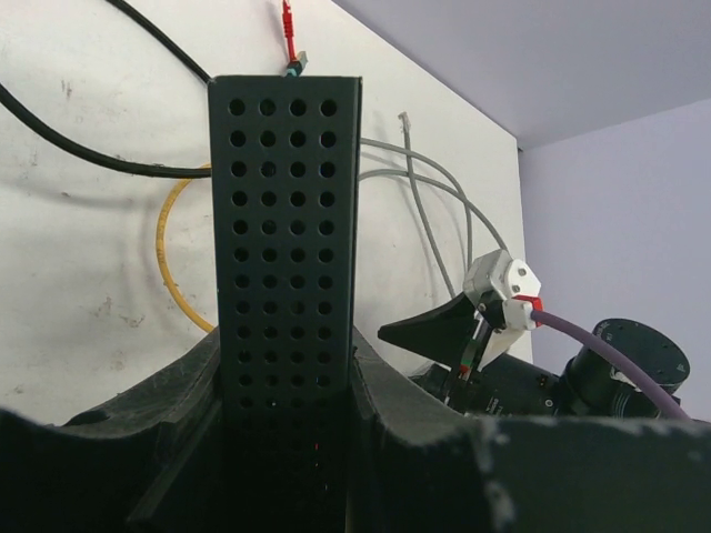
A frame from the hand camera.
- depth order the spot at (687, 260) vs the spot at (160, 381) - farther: spot at (687, 260)
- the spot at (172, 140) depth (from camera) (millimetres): 377
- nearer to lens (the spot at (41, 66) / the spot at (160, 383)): spot at (160, 383)
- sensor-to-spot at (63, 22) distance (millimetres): 320
